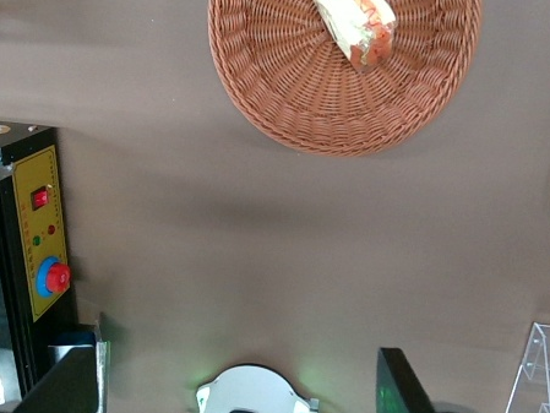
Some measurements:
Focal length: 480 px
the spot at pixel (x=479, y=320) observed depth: 68 centimeters
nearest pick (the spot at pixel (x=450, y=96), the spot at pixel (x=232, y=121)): the spot at pixel (x=450, y=96)
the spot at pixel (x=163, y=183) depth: 67 centimeters
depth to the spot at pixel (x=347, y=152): 57 centimeters
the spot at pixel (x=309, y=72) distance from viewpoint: 58 centimeters
